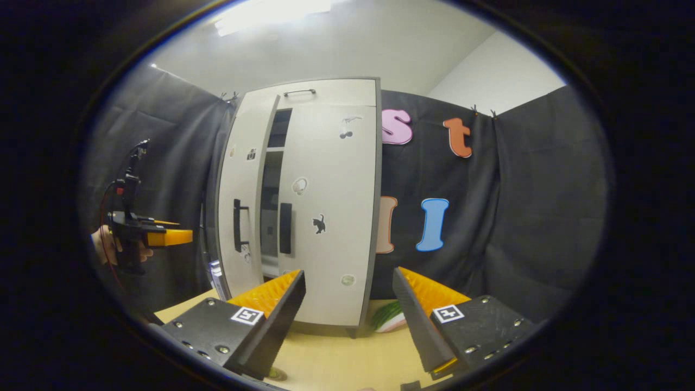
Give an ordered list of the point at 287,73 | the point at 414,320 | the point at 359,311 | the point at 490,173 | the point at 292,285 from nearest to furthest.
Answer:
1. the point at 414,320
2. the point at 292,285
3. the point at 359,311
4. the point at 490,173
5. the point at 287,73

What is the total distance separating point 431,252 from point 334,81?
987 mm

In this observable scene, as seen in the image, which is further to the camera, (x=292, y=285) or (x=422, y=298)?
(x=292, y=285)

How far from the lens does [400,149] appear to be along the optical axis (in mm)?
797

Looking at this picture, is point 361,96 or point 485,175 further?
point 485,175

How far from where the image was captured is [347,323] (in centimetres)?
43.9

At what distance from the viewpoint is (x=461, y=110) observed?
0.786m

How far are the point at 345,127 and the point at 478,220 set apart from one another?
0.880 meters

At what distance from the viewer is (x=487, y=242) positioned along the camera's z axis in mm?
768

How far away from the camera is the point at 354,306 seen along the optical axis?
43.7 centimetres

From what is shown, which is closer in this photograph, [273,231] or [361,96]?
[361,96]

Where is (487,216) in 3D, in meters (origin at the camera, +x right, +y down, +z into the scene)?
(0.804, 0.113, 0.765)

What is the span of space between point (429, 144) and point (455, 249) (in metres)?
0.659

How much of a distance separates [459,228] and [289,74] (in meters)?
2.563

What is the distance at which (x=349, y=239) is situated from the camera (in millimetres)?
440

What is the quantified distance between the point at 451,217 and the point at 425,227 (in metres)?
0.164

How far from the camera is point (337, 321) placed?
0.439 metres

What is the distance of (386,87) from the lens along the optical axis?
190.8 cm

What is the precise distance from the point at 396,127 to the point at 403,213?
0.494 m

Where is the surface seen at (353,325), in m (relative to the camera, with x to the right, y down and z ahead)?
(0.016, 0.477, 0.439)

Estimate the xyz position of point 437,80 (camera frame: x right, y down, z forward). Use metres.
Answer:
(1.160, -1.760, 1.521)

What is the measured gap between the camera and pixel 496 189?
75.0 centimetres

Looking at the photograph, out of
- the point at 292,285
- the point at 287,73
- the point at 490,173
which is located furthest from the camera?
the point at 287,73
